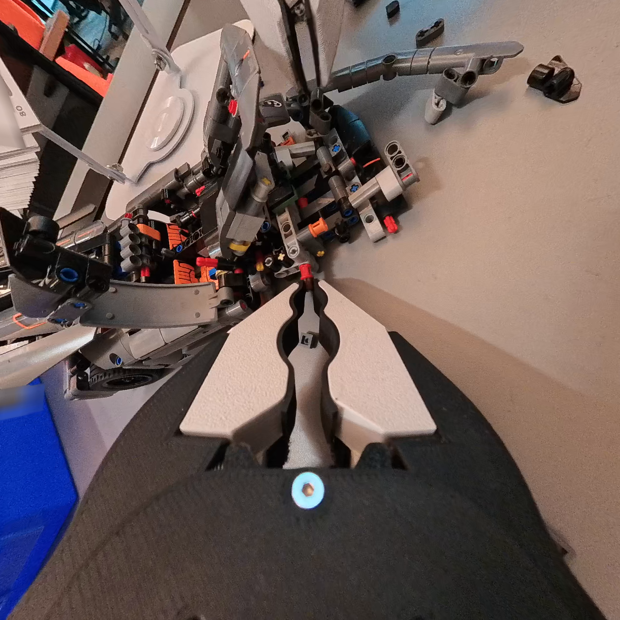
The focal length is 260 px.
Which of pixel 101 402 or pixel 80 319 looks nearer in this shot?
pixel 80 319

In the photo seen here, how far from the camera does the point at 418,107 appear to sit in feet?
0.49

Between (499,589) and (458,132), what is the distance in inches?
6.81

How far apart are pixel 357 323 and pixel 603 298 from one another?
0.301 ft

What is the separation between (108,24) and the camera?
9.819 feet

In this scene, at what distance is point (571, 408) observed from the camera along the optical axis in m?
0.10

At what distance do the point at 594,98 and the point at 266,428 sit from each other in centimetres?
18.4

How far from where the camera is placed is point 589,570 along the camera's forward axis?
8.5 centimetres

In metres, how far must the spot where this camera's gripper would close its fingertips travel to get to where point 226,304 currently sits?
0.05

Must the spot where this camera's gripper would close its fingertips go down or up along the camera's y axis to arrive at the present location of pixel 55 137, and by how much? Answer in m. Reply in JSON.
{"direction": "up", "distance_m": 0.132}

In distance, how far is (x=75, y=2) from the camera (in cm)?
286.6

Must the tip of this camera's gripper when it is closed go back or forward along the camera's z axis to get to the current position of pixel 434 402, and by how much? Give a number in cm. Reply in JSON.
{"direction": "back", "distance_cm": 8.2}

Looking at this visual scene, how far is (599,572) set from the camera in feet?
0.28

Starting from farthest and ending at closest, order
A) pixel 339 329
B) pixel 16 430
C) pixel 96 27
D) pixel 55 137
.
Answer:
pixel 96 27
pixel 16 430
pixel 55 137
pixel 339 329

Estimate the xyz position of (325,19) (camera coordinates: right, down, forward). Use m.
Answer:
(0.006, -0.116, 0.104)

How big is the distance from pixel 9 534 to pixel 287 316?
262 millimetres

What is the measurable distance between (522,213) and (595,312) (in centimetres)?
4.9

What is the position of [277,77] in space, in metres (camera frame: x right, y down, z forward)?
(-0.028, -0.195, 0.219)

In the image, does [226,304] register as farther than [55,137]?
No

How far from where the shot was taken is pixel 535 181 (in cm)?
11.5

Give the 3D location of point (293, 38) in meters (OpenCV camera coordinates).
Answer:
(-0.007, -0.113, 0.108)

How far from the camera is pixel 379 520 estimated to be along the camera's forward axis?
1.78 inches

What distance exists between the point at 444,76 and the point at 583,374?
0.14 m

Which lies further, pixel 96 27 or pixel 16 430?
pixel 96 27

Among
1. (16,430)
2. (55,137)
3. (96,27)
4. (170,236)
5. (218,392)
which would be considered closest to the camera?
(218,392)

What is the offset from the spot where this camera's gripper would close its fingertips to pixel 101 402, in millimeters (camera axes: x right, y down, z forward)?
(-194, 101, 91)

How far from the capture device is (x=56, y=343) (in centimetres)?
14.7
